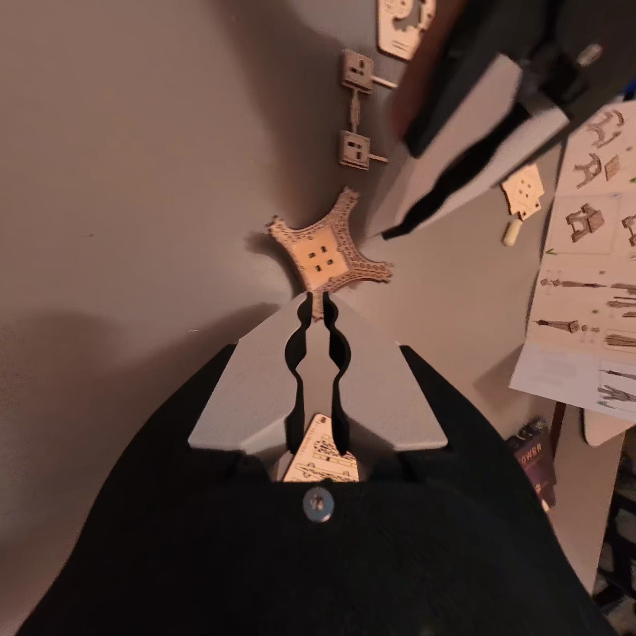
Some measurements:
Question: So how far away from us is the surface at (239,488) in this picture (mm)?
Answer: ~52 millimetres

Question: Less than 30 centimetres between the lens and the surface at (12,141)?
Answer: yes

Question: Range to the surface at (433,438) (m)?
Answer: ~0.065 metres

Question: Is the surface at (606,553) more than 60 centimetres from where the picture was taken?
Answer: yes

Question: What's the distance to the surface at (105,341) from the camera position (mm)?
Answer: ~160 millimetres

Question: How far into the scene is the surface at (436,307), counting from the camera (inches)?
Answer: ~9.8 inches

